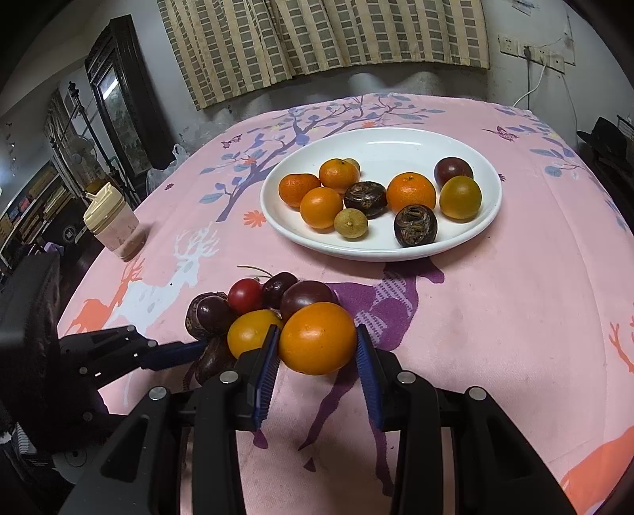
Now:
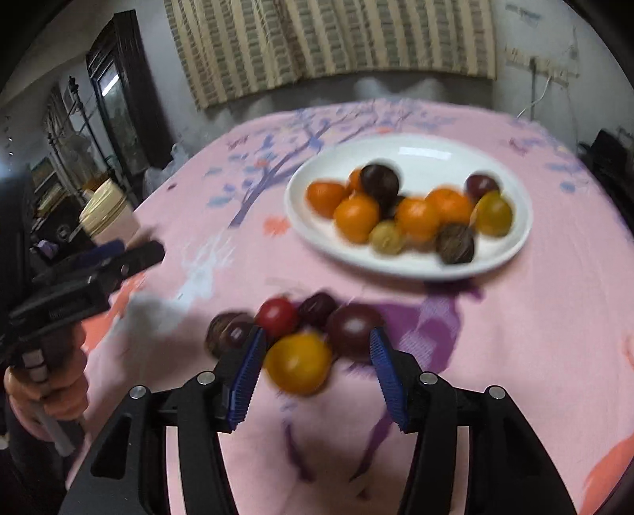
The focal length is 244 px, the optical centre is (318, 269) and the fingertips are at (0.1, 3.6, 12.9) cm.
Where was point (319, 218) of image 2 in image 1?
[290, 208]
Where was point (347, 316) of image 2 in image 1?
[299, 292]
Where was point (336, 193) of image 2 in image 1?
[305, 186]
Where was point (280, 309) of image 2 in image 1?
[247, 289]
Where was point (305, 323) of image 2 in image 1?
[269, 301]
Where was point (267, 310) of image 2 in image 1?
[236, 290]
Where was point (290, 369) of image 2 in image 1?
[246, 338]
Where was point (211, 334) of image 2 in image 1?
[189, 314]
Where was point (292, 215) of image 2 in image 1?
[265, 207]
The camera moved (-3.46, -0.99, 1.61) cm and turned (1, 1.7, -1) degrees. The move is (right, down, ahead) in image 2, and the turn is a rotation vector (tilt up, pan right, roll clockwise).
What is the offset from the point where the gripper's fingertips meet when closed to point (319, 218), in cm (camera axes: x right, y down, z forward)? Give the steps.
In image 1: (290, 208)
Lens distortion: small
Corrected for the turn = (290, 208) rotated by (-1, -1.7, 1) degrees = (284, 212)
Parallax in x = 284 - 319 = -35 px
Pixels from centre = 284 - 318 = -34 px
Depth = (focal length * move right - pixels from centre * move ahead) / parallax = (244 * (-3.46) - (-34) * 1.61) / (-35) = (-844.24 - (-54.74)) / (-35) = -789.5 / (-35) = 22.6 cm
Right of the camera = (x - centre x) * depth / focal length = (319 - 318) * 22.6 / 244 = 0.1 cm
Down from the camera = (y - centre y) * depth / focal length = (218 - 269) * 22.6 / 244 = -4.7 cm
From the fingertips = (right, down, depth) - fingertips = (0.1, -4.7, 22.6) - (0.1, 3.6, 12.9) = (0.0, -8.3, 9.7) cm
Between the fingers? no
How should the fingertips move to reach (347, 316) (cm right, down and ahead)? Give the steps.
In image 1: (299, 292)
Lens distortion: small
Corrected for the turn = (299, 292) rotated by (-1, -1.7, 1) degrees = (291, 296)
Parallax in x = 291 - 347 = -56 px
Pixels from centre = 291 - 318 = -27 px
Depth = (focal length * move right - pixels from centre * move ahead) / parallax = (244 * (-3.46) - (-27) * 1.61) / (-56) = (-844.24 - (-43.47)) / (-56) = -800.77 / (-56) = 14.3 cm
Right of the camera = (x - centre x) * depth / focal length = (347 - 318) * 14.3 / 244 = 1.7 cm
Down from the camera = (y - centre y) * depth / focal length = (316 - 269) * 14.3 / 244 = 2.8 cm
From the fingertips = (right, down, depth) - fingertips = (1.7, 2.8, 14.3) - (0.1, 3.6, 12.9) = (1.6, -0.8, 1.4) cm
Between the fingers? no
